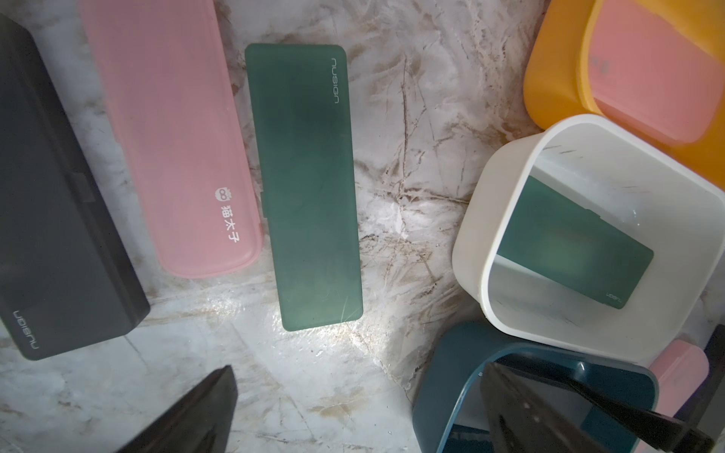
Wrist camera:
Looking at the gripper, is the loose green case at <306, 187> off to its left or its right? Left.
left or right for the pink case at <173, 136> Left.
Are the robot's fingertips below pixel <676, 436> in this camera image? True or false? False.
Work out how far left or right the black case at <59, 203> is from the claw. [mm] 186 millimetres to the left.
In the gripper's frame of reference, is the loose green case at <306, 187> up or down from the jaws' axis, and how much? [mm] 32 millimetres up.
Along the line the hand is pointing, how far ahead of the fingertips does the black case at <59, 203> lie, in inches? 3.4 inches.
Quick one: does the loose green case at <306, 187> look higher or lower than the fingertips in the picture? Higher.
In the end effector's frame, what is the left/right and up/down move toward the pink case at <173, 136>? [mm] 124 millimetres to the left and 66 millimetres up.
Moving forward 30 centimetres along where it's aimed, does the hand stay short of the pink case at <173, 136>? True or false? False.
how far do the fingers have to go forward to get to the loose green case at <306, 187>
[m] 0.120 metres.
